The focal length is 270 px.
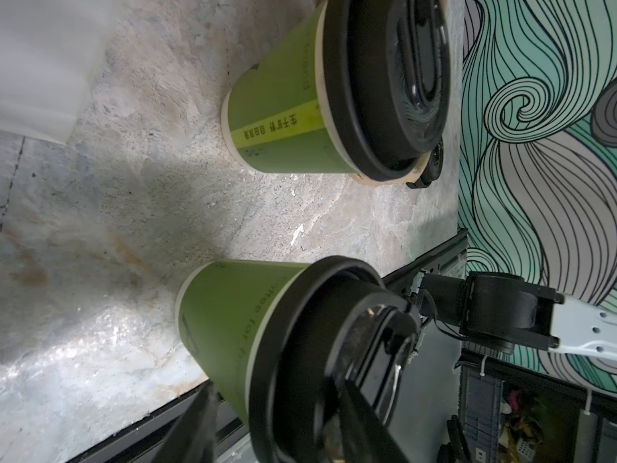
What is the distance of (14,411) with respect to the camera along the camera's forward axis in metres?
0.108

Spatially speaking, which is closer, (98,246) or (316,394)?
(316,394)

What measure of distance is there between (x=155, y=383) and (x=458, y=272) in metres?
0.648

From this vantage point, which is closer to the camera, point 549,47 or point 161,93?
point 161,93

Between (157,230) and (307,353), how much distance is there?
0.119 meters

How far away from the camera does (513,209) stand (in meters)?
0.636

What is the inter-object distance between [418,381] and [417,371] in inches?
0.90

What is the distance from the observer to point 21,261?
10.9 centimetres

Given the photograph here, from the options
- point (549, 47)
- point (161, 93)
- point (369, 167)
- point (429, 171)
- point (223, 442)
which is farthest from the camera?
point (549, 47)

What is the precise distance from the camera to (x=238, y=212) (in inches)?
7.84

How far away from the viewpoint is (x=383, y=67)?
10.4 cm

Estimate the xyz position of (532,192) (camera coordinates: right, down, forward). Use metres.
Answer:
(0.445, -0.073, 0.614)

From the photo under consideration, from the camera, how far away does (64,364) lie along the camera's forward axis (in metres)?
0.122

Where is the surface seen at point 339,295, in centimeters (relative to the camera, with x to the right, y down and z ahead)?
(1.0, 2.2, 10.1)

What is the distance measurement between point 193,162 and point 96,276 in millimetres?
85

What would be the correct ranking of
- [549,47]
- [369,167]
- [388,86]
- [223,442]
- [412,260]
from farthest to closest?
[549,47] > [412,260] > [223,442] > [369,167] > [388,86]

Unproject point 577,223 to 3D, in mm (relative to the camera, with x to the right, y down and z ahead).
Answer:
(498, -13, 581)

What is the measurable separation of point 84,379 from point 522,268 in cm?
76.8

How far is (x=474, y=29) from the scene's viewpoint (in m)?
0.625

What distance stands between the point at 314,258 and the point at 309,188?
0.064 meters

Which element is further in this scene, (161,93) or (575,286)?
(575,286)

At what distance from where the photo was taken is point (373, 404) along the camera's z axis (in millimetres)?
109

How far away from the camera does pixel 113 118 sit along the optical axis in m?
0.135
